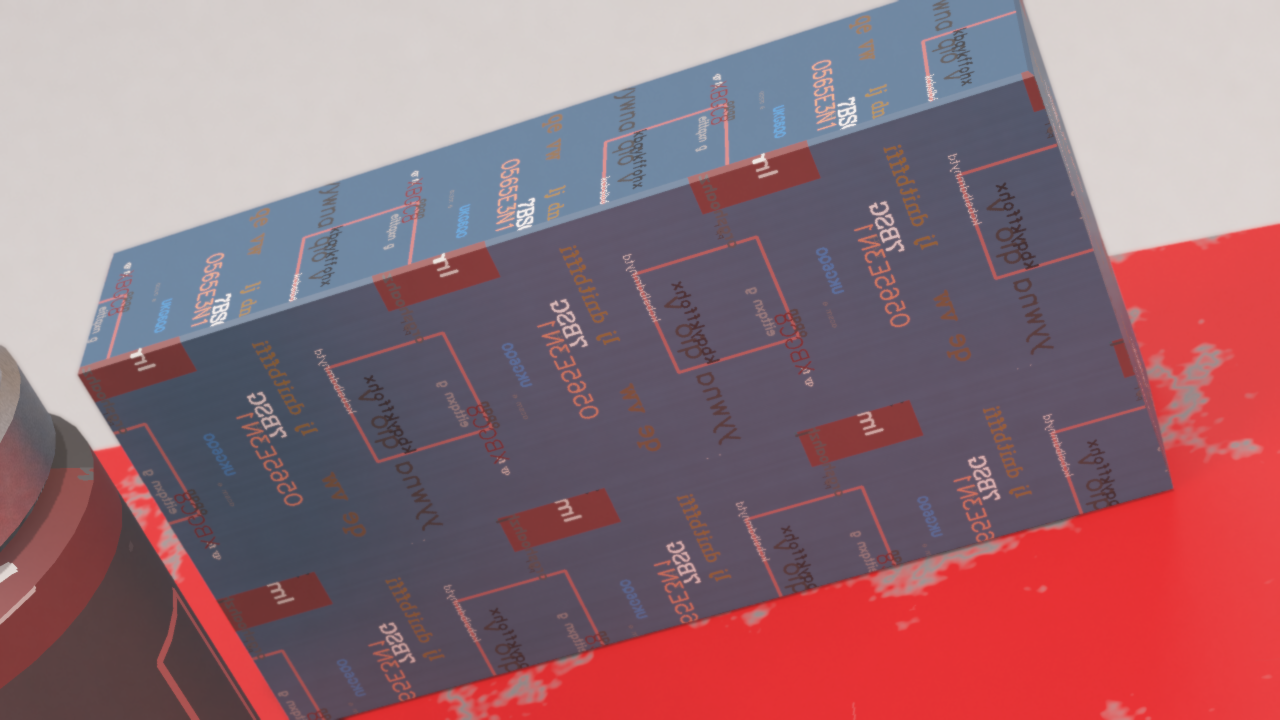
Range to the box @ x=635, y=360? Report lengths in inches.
~18.8 in
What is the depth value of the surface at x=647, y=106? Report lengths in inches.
~18.8 in
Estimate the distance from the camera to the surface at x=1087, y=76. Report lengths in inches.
~69.7 in
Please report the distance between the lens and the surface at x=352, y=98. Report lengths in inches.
~83.6 in
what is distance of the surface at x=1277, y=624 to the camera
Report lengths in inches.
~18.0 in
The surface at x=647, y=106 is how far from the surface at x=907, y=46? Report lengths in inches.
~1.9 in
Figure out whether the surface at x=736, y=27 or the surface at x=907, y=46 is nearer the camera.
the surface at x=907, y=46
